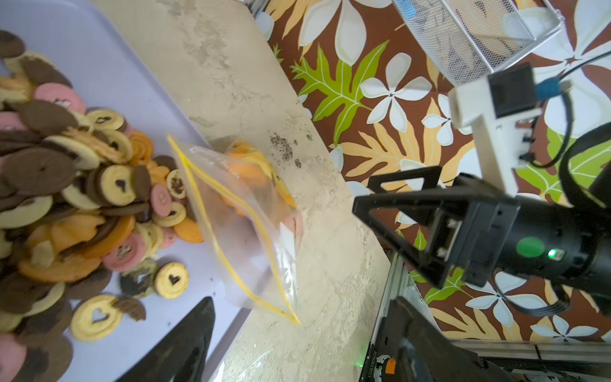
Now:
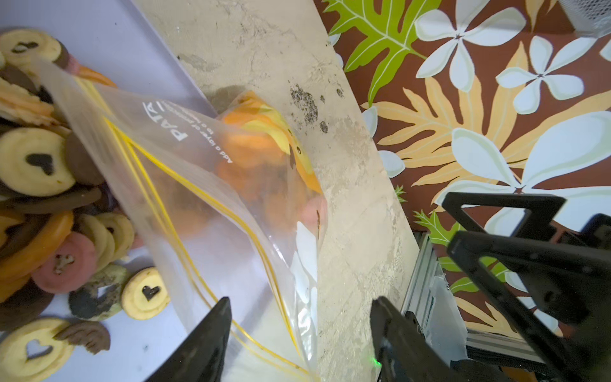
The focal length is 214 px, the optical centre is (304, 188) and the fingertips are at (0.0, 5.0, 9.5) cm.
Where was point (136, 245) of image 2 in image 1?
[163, 246]
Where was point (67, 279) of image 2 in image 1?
[127, 261]
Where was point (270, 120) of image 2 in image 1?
[257, 156]
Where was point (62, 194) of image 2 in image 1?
[128, 205]
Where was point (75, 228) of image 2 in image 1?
[134, 227]
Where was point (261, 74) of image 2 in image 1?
[247, 127]
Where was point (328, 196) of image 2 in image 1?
[304, 216]
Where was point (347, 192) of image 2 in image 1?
[321, 213]
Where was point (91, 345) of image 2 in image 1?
[134, 314]
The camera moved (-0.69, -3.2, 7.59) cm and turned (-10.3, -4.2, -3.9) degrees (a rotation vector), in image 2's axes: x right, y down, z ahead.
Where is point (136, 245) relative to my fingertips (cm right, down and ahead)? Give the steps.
Match in image 1: (163, 246)
Lens distortion: small
Corrected for the turn = (163, 246) rotated by (10.3, 4.2, 3.9) degrees = (186, 196)
Shift in x = 186 - 136 = 50 px
Pixels from centre = 186 - 304 = -118 px
Depth = (focal length * move right - pixels from centre * move ahead) / shift = (214 * (-0.69) - (-118) * 7.59) / 50 = (-147.66 - (-895.62)) / 50 = 747.96 / 50 = 15.0 cm
Right of the camera ≈ -11.7 cm
Down from the camera ≈ 3.7 cm
From the fingertips = (right, down, depth) - fingertips = (-11.7, 3.7, 15.0) - (0.0, 5.0, 9.5) = (-11.7, -1.3, 5.5) cm
Is that point where the fingertips would close? no
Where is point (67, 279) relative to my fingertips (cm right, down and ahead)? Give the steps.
Match in image 1: (127, 261)
Lens distortion: small
Corrected for the turn = (127, 261) rotated by (10.3, 4.2, 3.9) degrees = (155, 207)
Shift in x = 155 - 67 = 88 px
Pixels from centre = 155 - 304 = -149 px
Depth = (focal length * move right - pixels from centre * move ahead) / shift = (214 * (-0.69) - (-149) * 7.59) / 88 = (-147.66 - (-1130.91)) / 88 = 983.25 / 88 = 11.2 cm
Right of the camera ≈ -12.4 cm
Down from the camera ≈ 4.4 cm
From the fingertips = (right, down, depth) - fingertips = (-12.4, 4.4, 11.2) - (0.0, 5.0, 9.5) = (-12.4, -0.6, 1.7) cm
Is that point where the fingertips would close? no
